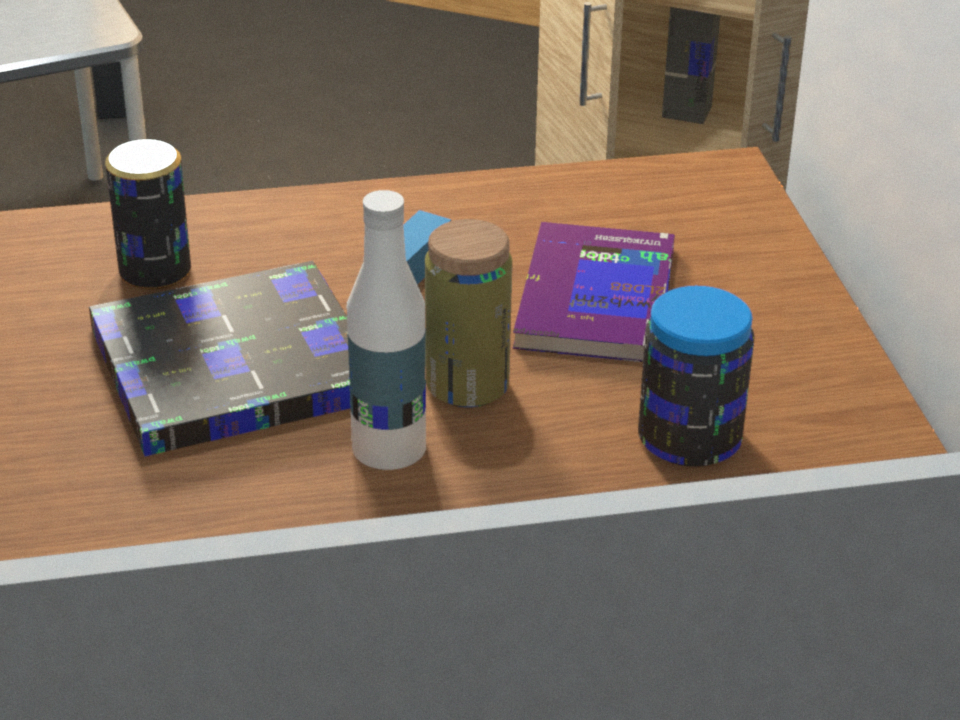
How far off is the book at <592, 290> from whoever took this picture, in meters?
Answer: 1.67 m
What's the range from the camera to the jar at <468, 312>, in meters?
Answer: 1.49 m
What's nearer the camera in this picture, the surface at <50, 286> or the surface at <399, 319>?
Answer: the surface at <399, 319>
